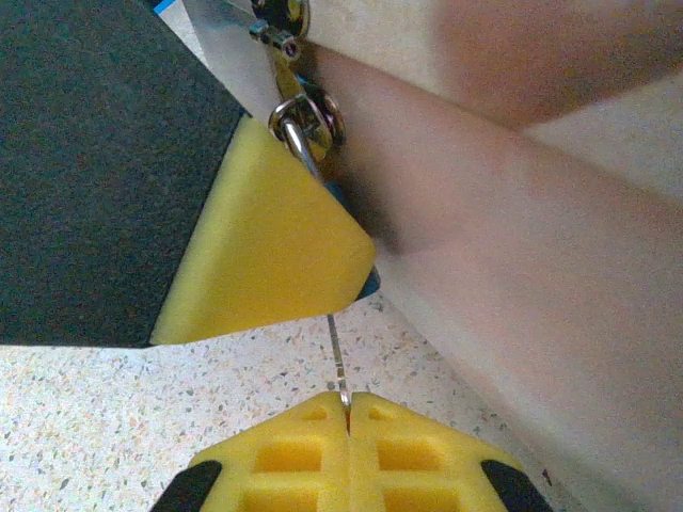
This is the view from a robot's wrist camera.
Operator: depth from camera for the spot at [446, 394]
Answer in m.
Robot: About 0.144 meters.
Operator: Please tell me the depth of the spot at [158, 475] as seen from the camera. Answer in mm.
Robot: The camera is 173 millimeters from the spot at [158, 475].
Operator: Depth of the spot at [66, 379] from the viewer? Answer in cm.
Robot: 22.9 centimeters.
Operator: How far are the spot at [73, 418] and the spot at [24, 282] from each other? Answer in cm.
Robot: It comes to 19.9 centimeters.
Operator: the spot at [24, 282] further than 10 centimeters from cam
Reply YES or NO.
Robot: NO.
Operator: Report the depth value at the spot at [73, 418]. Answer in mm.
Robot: The camera is 211 millimeters from the spot at [73, 418].
